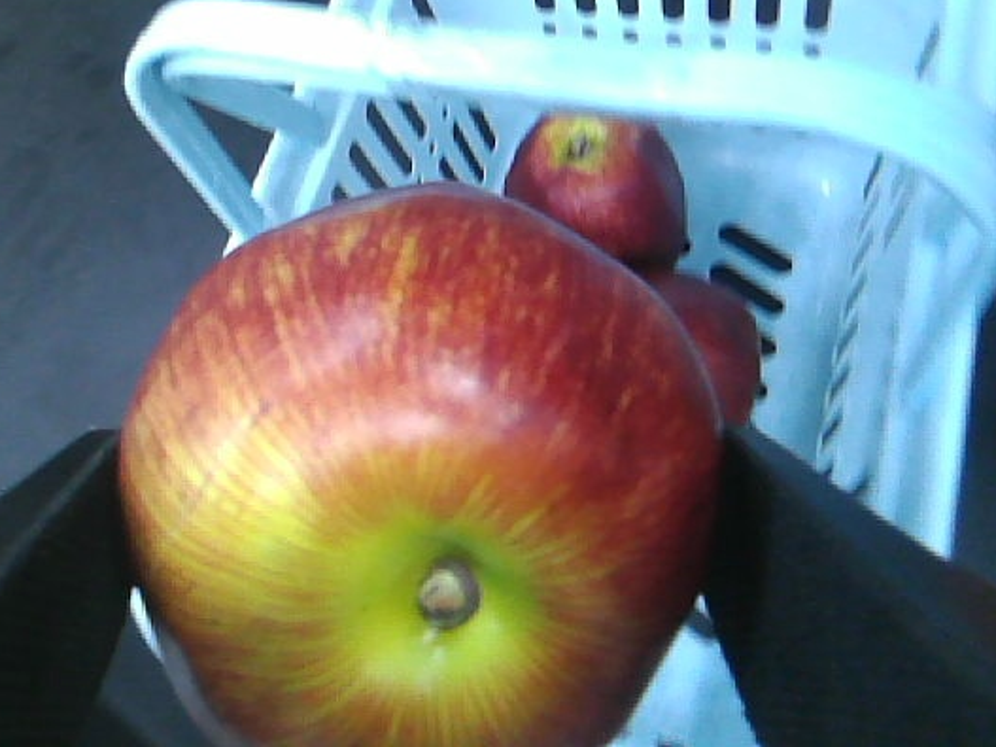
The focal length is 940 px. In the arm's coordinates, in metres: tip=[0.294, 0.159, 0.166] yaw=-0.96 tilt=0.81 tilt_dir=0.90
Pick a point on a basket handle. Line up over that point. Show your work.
Basket handle: pixel (575, 67)
Spot straight below the gripper: (419, 500)
Gap right in the image ≈ 0.021 m
Gap up in the image ≈ 0.081 m
Image right, in the arm's axes = (cos(yaw), sin(yaw)) = (cos(-0.96), sin(-0.96)) = (0.574, -0.819)
Image up, in the arm's axes = (-sin(yaw), cos(yaw)) = (0.819, 0.574)
Move = gap right × image right + gap up × image up = 0.021 × (0.574, -0.819) + 0.081 × (0.819, 0.574) = (0.078, 0.029) m
Target = tip + move = (0.294, 0.159) + (0.078, 0.029) = (0.372, 0.188) m
Length of the move = √(0.078² + 0.029²) = 0.083 m
Lined up to begin with (within 0.02 m)? 0.083 ≥ 0.02, so no
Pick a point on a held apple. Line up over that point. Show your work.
Held apple: pixel (424, 473)
Spot straight below the gripper: (419, 500)
Gap right in the image ≈ 0.007 m
Gap up in the image ≈ -0.001 m
Image right, in the arm's axes = (cos(yaw), sin(yaw)) = (cos(-0.96), sin(-0.96)) = (0.574, -0.819)
Image up, in the arm's axes = (-sin(yaw), cos(yaw)) = (0.819, 0.574)
Move = gap right × image right + gap up × image up = 0.007 × (0.574, -0.819) + (-0.001) × (0.819, 0.574) = (0.003, -0.006) m
Target = tip + move = (0.294, 0.159) + (0.003, -0.006) = (0.297, 0.153) m
Length of the move = √(0.003² + (-0.006)²) = 0.007 m
Lined up to begin with (within 0.02 m)? 0.007 < 0.02, so yes
